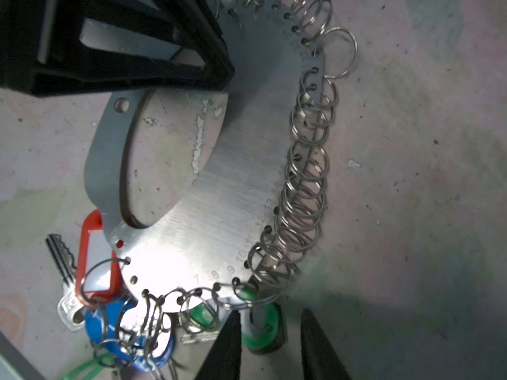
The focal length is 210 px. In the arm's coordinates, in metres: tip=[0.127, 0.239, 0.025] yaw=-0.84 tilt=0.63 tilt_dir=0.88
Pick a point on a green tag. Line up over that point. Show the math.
Green tag: pixel (261, 325)
Spot straight below the gripper: (268, 310)
Offset right in the picture: about -0.003 m
Offset up in the picture: about -0.007 m
Picture right, in the arm's axes = (cos(yaw), sin(yaw)) = (cos(-0.84), sin(-0.84)) = (0.667, -0.745)
Picture up, in the arm's axes = (-sin(yaw), cos(yaw)) = (0.745, 0.667)
Move = offset right * picture right + offset up * picture up = -0.003 * (0.667, -0.745) + (-0.007) * (0.745, 0.667) = (-0.007, -0.002) m
Goal = tip + move = (0.127, 0.239) + (-0.007, -0.002) = (0.120, 0.237) m
Length of the move = sqrt((-0.007)^2 + (-0.002)^2) = 0.007 m
Lined up before moving (within 0.02 m)? 0.007 < 0.02, so yes
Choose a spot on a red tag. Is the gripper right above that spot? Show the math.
Red tag: pixel (96, 260)
Spot straight below the gripper: (268, 310)
Offset right in the picture: about -0.092 m
Offset up in the picture: about 0.023 m
Picture right, in the arm's axes = (cos(yaw), sin(yaw)) = (cos(-0.84), sin(-0.84)) = (0.667, -0.745)
Picture up, in the arm's axes = (-sin(yaw), cos(yaw)) = (0.745, 0.667)
Move = offset right * picture right + offset up * picture up = -0.092 * (0.667, -0.745) + 0.023 * (0.745, 0.667) = (-0.044, 0.084) m
Goal = tip + move = (0.127, 0.239) + (-0.044, 0.084) = (0.083, 0.323) m
Length of the move = sqrt((-0.044)^2 + 0.084^2) = 0.095 m
Lined up (within 0.02 m)? 0.095 >= 0.02, so no
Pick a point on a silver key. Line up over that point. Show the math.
Silver key: pixel (64, 269)
Spot straight below the gripper: (268, 310)
Offset right in the picture: about -0.114 m
Offset up in the picture: about 0.018 m
Picture right, in the arm's axes = (cos(yaw), sin(yaw)) = (cos(-0.84), sin(-0.84)) = (0.667, -0.745)
Picture up, in the arm's axes = (-sin(yaw), cos(yaw)) = (0.745, 0.667)
Move = offset right * picture right + offset up * picture up = -0.114 * (0.667, -0.745) + 0.018 * (0.745, 0.667) = (-0.063, 0.097) m
Goal = tip + move = (0.127, 0.239) + (-0.063, 0.097) = (0.064, 0.336) m
Length of the move = sqrt((-0.063)^2 + 0.097^2) = 0.116 m
Lined up before moving (within 0.02 m)? 0.116 >= 0.02, so no
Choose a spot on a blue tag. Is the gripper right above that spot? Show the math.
Blue tag: pixel (130, 328)
Spot straight below the gripper: (268, 310)
Offset right in the picture: about -0.070 m
Offset up in the picture: about -0.010 m
Picture right, in the arm's axes = (cos(yaw), sin(yaw)) = (cos(-0.84), sin(-0.84)) = (0.667, -0.745)
Picture up, in the arm's axes = (-sin(yaw), cos(yaw)) = (0.745, 0.667)
Move = offset right * picture right + offset up * picture up = -0.070 * (0.667, -0.745) + (-0.010) * (0.745, 0.667) = (-0.054, 0.045) m
Goal = tip + move = (0.127, 0.239) + (-0.054, 0.045) = (0.073, 0.284) m
Length of the move = sqrt((-0.054)^2 + 0.045^2) = 0.070 m
Lined up (within 0.02 m)? 0.070 >= 0.02, so no
